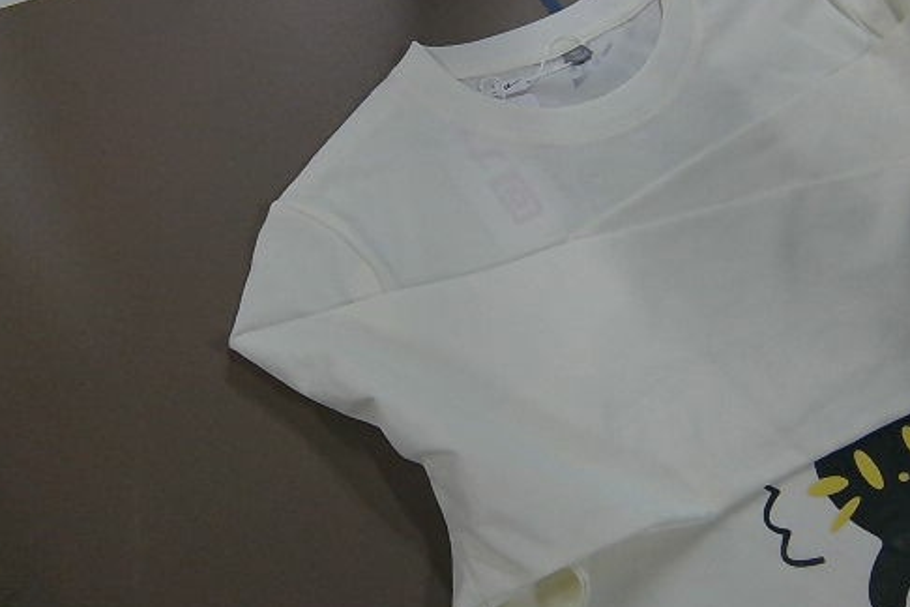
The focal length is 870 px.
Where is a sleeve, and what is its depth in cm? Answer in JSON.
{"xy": [592, 392], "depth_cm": 41.4}
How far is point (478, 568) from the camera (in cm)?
36.3
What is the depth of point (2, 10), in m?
0.491
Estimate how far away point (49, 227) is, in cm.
43.0
